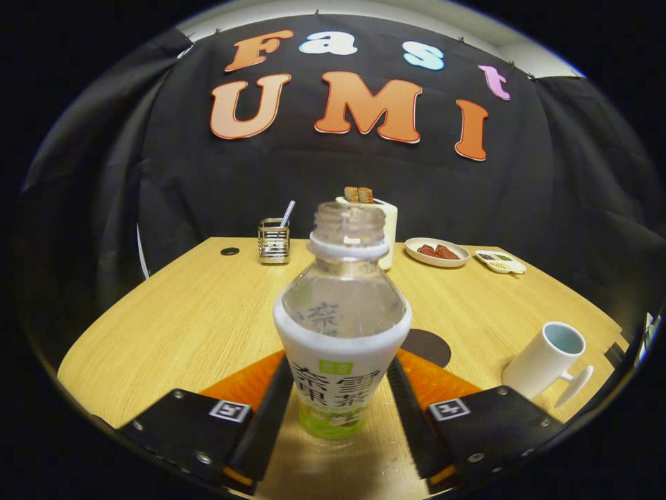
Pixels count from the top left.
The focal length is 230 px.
Give me the depth of point (288,146).
63.6 centimetres

Give me the depth of the uncapped bottle at (341,326).
8.3 centimetres

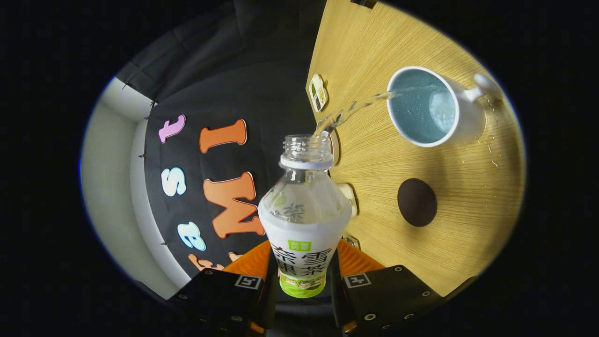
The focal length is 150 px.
Give me the depth of the dark round coaster at (417,202).
23.3 centimetres

Give me the depth of point (222,256).
68.2 centimetres

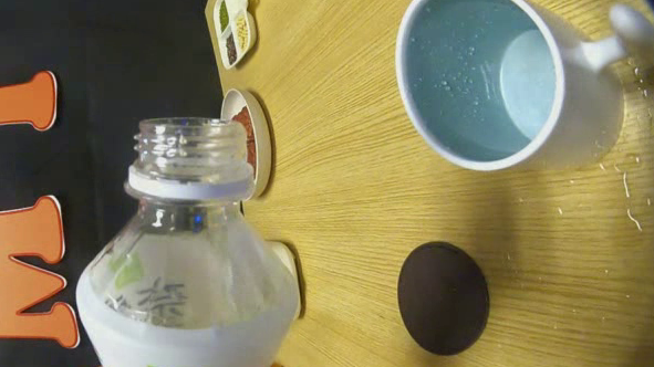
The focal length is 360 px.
Give me the depth of the uncapped bottle at (186,318).
6.8 centimetres

Give me the depth of point (70,174).
60.0 centimetres

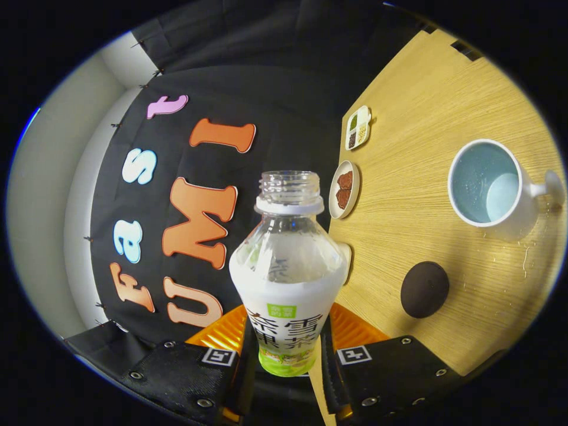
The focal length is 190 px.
Give me the depth of point (255,221).
73.1 centimetres

Give me the depth of the capless bottle at (287,278).
7.4 centimetres

